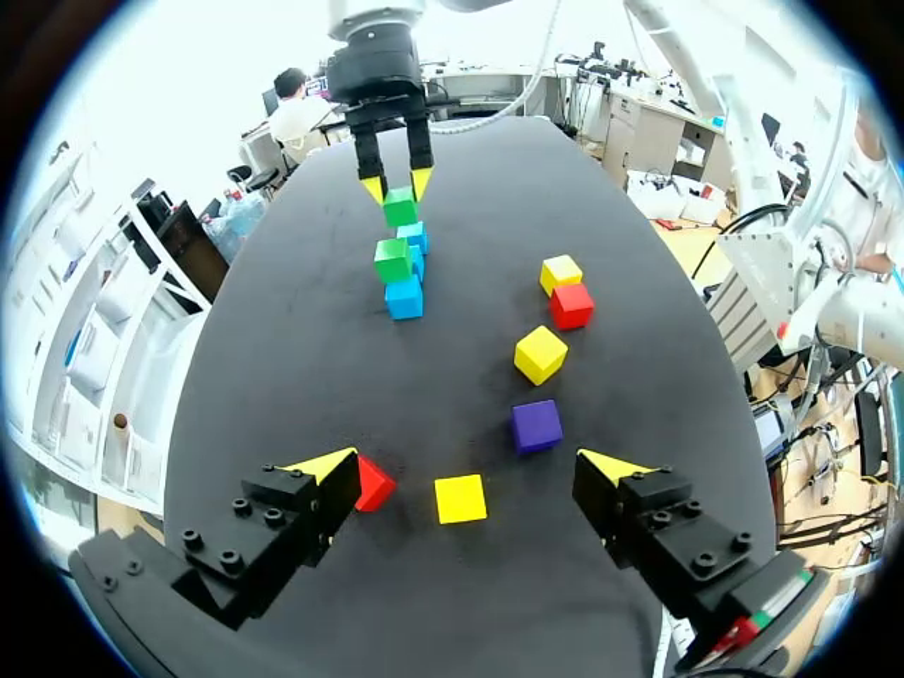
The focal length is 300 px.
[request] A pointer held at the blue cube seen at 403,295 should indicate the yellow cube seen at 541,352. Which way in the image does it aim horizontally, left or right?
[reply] right
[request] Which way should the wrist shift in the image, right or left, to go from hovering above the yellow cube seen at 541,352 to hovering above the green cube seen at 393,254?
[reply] left
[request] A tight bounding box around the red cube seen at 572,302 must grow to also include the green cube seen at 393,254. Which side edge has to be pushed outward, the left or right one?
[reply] left
